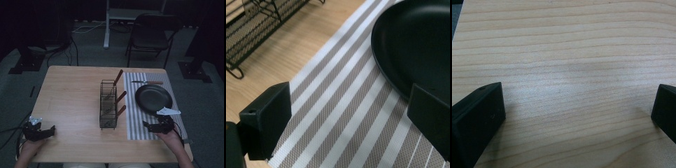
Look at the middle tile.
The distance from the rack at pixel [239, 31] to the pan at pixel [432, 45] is 30 centimetres.
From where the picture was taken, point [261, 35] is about 25 centimetres away.
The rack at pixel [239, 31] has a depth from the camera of 26 centimetres.
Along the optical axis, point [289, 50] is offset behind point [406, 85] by 6 centimetres.
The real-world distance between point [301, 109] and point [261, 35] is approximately 16 centimetres.
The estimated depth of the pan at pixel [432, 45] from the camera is 20 centimetres.
